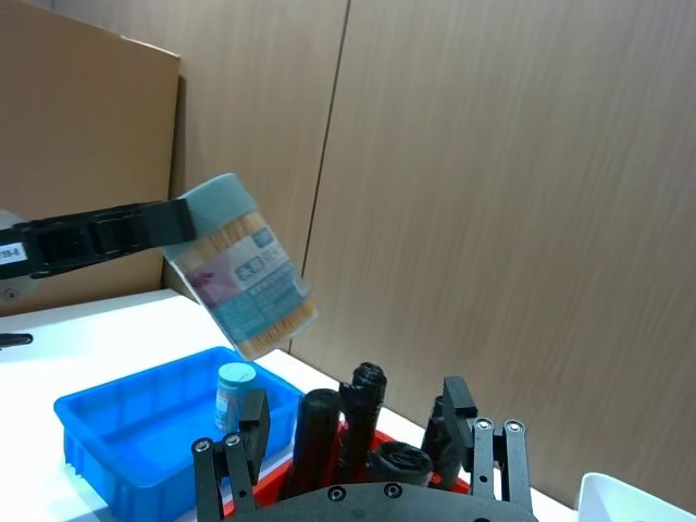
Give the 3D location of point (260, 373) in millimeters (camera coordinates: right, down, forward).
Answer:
(-115, 151, 579)

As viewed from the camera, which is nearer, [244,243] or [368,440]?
[244,243]

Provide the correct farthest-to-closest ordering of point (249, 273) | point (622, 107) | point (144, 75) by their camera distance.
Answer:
point (144, 75) > point (622, 107) > point (249, 273)

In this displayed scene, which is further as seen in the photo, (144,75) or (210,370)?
(144,75)

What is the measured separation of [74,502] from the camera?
42.4cm

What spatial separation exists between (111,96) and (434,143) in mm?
576

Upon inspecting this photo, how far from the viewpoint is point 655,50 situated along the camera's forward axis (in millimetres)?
455

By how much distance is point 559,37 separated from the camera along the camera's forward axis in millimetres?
503

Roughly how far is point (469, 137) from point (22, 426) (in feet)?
2.176

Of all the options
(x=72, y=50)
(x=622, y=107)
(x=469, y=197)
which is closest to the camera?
(x=622, y=107)

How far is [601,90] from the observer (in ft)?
1.594

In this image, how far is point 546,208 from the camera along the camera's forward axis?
532mm

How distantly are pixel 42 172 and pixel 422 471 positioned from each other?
0.742 m

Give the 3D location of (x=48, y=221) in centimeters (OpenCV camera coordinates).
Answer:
(-12.1, -1.6, 17.2)

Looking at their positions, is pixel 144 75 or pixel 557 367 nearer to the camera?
pixel 557 367

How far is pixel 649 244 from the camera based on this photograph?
1.562 ft

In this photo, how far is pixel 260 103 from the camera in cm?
75.5

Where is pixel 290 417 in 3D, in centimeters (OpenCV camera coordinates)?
(-6.8, 19.4, 53.2)

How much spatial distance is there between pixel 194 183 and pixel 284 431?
0.565 metres

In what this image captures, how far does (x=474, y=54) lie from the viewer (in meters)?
0.558

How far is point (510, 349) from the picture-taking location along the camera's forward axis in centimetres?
57.4

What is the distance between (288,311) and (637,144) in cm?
47.4

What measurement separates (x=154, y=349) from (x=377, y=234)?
0.420 metres
